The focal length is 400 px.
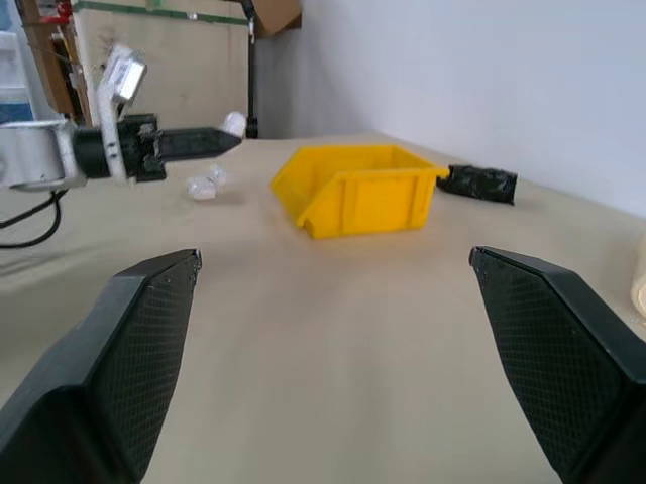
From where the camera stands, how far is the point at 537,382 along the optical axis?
73 millimetres

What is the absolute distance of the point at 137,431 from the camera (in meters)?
0.065

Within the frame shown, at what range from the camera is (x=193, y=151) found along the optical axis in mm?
351

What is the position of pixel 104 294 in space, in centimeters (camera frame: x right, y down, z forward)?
(-3.8, 1.0, 7.0)

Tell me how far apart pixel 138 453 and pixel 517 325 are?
74 mm

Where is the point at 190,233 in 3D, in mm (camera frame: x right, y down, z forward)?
(-137, -7, 434)

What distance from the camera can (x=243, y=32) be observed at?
1151mm

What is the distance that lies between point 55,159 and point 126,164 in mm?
52

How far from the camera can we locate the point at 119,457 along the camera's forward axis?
2.41 inches

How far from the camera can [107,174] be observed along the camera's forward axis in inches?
13.28

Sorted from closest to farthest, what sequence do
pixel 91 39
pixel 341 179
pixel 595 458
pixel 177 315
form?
pixel 595 458
pixel 177 315
pixel 341 179
pixel 91 39

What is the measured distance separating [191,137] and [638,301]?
427mm

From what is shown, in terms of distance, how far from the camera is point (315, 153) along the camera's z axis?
0.519 m

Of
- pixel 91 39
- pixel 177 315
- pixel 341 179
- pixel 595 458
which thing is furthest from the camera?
pixel 91 39

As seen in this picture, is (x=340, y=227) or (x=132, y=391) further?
(x=340, y=227)

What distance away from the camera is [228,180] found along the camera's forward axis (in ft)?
1.987

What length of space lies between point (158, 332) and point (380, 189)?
1.282 feet

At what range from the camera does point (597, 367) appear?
6.0 centimetres

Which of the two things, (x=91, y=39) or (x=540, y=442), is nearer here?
(x=540, y=442)

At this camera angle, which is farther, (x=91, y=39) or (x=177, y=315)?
(x=91, y=39)

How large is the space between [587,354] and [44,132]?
0.367 meters

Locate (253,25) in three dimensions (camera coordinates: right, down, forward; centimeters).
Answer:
(-18.3, -63.3, 116.5)
